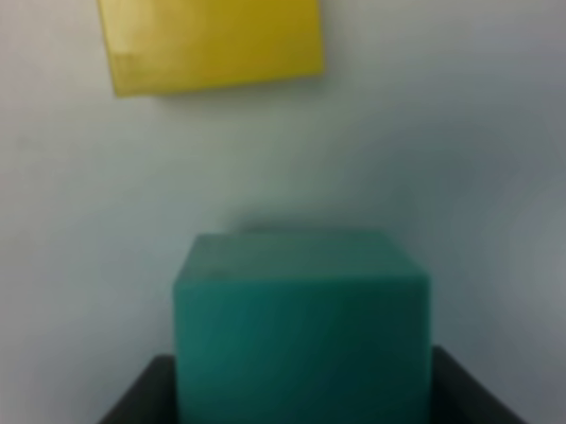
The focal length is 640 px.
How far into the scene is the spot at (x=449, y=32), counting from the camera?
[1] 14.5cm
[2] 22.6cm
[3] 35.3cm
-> 1
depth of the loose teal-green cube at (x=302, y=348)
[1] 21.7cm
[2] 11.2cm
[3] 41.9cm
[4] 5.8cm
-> 2
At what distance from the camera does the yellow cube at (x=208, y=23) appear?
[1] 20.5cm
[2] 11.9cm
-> 2
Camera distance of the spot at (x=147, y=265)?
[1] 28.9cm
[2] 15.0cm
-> 2
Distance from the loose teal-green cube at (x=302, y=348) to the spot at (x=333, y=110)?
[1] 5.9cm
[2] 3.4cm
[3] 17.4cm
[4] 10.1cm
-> 1
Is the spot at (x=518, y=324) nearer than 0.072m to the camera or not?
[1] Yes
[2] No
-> 2
